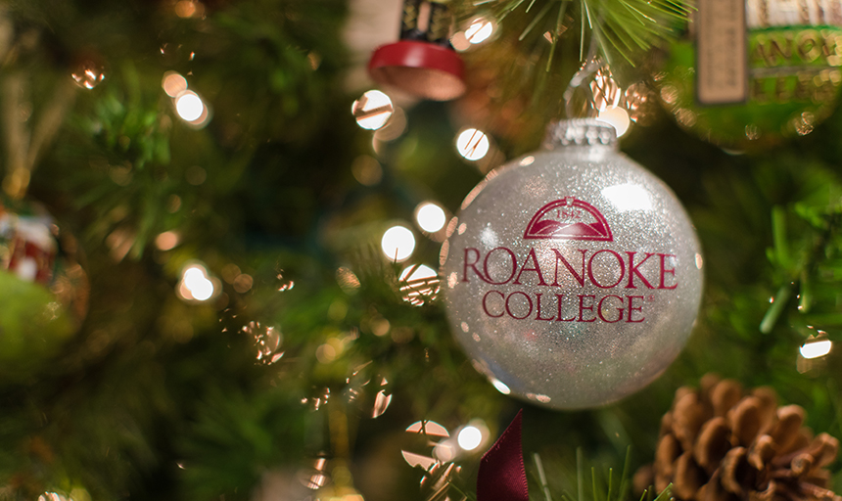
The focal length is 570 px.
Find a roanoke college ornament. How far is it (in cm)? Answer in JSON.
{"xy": [572, 272], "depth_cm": 17.2}
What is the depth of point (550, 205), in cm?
17.6
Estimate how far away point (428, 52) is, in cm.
20.7
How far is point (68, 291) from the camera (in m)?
0.247
